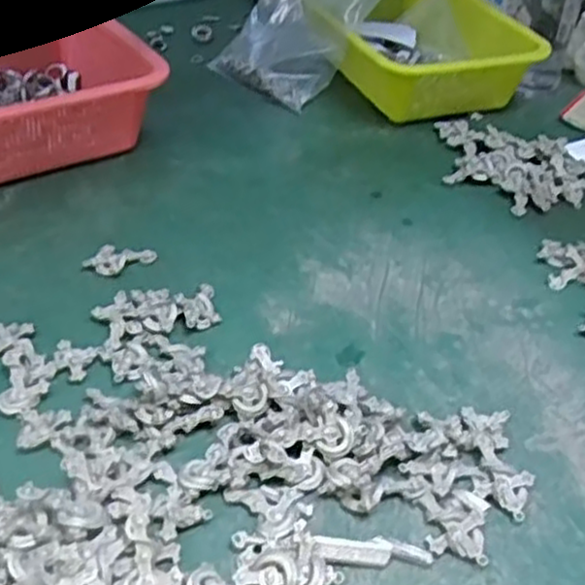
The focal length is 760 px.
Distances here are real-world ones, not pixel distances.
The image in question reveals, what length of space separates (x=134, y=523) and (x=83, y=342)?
0.508 feet

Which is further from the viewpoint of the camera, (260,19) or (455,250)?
(260,19)

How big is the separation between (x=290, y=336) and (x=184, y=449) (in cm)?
11.9

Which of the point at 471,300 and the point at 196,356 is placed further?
the point at 471,300

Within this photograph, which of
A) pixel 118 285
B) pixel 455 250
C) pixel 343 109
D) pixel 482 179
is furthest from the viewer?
pixel 343 109

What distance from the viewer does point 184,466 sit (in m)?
0.42

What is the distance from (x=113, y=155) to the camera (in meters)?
0.68

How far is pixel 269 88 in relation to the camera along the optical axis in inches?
31.09

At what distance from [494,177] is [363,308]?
22.4 centimetres

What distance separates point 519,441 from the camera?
454 mm

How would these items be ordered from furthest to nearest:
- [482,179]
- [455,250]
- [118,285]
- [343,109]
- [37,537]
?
[343,109] → [482,179] → [455,250] → [118,285] → [37,537]

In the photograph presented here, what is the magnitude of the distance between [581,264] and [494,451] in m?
0.21

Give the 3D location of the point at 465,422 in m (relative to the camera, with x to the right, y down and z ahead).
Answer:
(0.101, 0.076, 0.452)

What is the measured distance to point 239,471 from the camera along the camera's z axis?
0.41 metres

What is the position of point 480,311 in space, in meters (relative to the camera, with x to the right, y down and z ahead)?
(0.134, 0.014, 0.546)

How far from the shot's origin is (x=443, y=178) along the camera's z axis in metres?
0.69

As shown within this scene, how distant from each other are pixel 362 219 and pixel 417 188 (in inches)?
3.06

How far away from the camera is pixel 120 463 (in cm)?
41.2

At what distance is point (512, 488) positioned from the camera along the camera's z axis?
0.42 metres

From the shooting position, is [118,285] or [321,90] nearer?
[118,285]

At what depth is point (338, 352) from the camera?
0.51m

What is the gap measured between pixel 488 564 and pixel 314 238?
0.29 meters

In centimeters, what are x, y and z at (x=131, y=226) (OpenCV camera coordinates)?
(-12.7, -5.2, 59.8)
